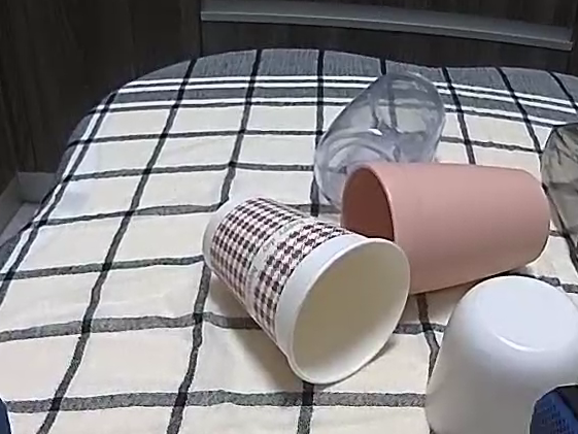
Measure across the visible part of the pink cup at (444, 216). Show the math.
Actual size: about 6.6 cm
Edge pixels: (444, 163), (446, 288)
Size in the image = sqrt((446 - 444)^2 + (288 - 163)^2) = 125 px
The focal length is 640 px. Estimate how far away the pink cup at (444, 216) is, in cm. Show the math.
Depth = focal length * actual size / size in the image = 640 * 6.6 / 125 = 33.8 cm
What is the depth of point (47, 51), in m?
1.016
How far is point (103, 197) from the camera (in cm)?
41.9
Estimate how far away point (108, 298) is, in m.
0.339
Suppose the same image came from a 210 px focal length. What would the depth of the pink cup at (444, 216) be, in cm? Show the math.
Depth = focal length * actual size / size in the image = 210 * 6.6 / 125 = 11.1 cm
